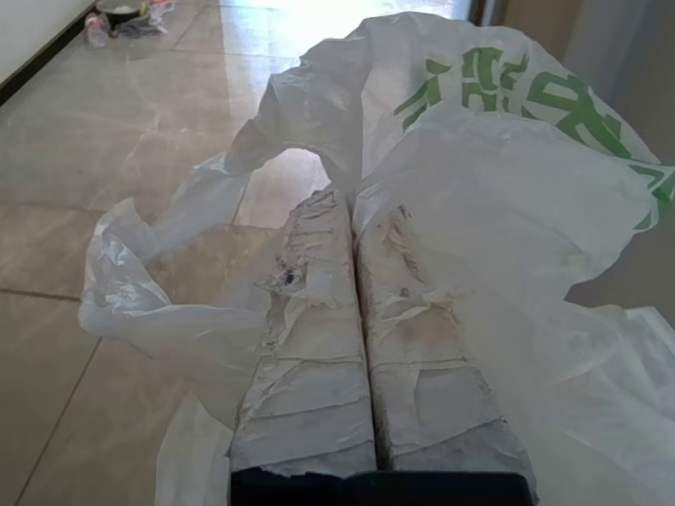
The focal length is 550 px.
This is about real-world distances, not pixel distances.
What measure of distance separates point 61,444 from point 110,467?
8.9 cm

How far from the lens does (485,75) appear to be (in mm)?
203

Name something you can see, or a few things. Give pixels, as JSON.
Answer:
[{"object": "bag", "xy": [504, 180]}]

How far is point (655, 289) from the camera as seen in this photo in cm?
50.6

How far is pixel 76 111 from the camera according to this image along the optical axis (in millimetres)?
1476

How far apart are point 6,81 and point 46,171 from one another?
444 mm

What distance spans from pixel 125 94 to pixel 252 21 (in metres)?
0.643

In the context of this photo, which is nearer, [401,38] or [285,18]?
[401,38]

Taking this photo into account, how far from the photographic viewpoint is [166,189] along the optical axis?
1249 millimetres

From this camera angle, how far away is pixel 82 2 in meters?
1.863

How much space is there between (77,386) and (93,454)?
12.7cm

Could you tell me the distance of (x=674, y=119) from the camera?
49.5 cm

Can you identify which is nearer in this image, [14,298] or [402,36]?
[402,36]

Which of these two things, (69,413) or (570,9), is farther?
(69,413)

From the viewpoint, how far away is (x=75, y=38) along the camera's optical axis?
1.820 metres

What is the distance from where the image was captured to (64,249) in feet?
3.579

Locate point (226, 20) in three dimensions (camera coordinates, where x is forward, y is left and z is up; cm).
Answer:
(196.3, 40.3, 84.1)

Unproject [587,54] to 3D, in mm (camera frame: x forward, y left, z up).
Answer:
(612, -269, 215)
